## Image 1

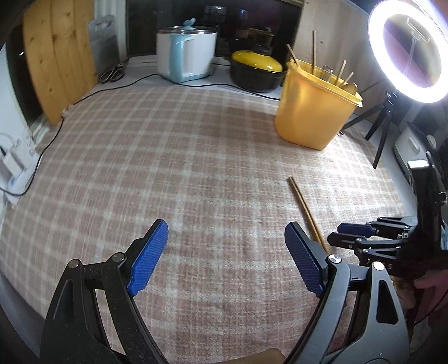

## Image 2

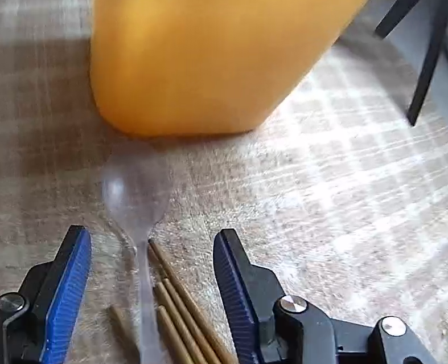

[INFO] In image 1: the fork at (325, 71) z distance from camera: 259 mm
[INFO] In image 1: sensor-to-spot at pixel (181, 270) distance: 162 mm
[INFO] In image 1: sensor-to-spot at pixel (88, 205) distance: 180 mm
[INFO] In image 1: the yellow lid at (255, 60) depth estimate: 358 mm
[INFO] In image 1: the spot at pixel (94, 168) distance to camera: 214 mm
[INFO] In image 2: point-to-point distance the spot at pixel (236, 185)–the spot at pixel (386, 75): 249 mm
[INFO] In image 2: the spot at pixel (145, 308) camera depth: 161 mm
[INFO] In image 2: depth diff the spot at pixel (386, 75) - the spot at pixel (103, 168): 163 mm
